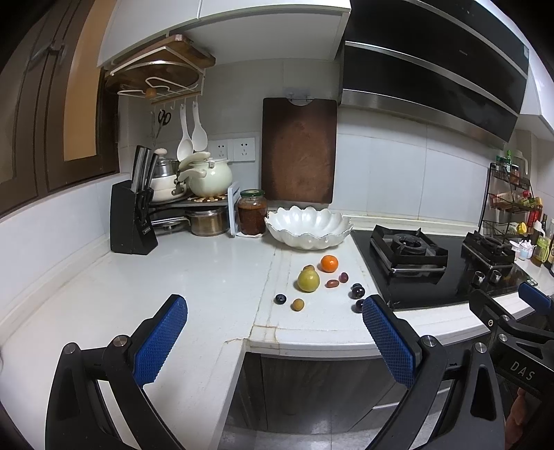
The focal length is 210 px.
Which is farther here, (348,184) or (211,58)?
(348,184)

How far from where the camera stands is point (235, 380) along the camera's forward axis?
0.253 metres

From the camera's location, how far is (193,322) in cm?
35.1

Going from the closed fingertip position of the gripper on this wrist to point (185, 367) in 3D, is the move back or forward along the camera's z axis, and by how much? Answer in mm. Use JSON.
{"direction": "forward", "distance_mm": 126}

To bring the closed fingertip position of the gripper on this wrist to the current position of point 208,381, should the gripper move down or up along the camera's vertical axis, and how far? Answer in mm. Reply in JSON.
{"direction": "down", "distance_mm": 174}

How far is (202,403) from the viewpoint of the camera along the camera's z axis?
204 millimetres

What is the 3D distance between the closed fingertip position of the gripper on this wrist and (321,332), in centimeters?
25.9

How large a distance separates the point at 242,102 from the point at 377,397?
3.560 ft

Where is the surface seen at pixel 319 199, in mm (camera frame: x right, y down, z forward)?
(169, -131, 778)

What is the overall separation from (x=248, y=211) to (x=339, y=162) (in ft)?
1.277

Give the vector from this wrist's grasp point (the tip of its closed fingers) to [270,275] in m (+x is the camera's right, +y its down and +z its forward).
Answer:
(-0.008, 0.062, 0.380)

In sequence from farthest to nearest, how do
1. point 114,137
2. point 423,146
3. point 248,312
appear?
point 423,146 → point 114,137 → point 248,312

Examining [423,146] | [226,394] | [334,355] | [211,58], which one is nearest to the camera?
[226,394]

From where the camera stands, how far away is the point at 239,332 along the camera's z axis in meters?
0.338

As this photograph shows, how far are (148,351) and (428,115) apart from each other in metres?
0.899

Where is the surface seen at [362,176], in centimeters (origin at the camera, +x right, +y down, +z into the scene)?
(34.0, -22.7, 75.4)

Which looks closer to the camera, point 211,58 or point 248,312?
point 248,312

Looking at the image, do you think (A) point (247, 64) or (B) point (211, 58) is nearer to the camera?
(B) point (211, 58)

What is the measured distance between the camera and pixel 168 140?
702 millimetres

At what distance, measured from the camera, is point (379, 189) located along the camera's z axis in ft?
2.503

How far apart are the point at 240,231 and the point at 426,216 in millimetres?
801

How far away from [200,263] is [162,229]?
36.4cm

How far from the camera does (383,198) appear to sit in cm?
77.3

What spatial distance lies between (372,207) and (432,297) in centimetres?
49.1

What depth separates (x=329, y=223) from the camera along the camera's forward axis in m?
0.768

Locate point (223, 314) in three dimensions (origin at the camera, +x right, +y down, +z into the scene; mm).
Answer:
(-97, 152, 377)

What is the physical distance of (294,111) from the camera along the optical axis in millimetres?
670
